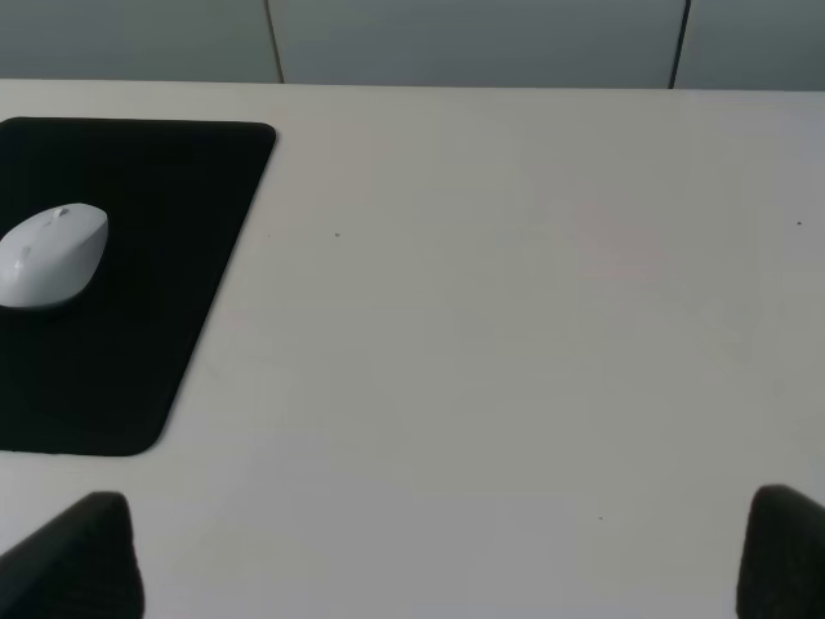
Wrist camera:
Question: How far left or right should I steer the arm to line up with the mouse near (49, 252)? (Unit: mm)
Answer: 231 millimeters left

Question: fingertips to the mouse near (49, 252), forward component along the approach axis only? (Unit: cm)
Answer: 37.5 centimeters

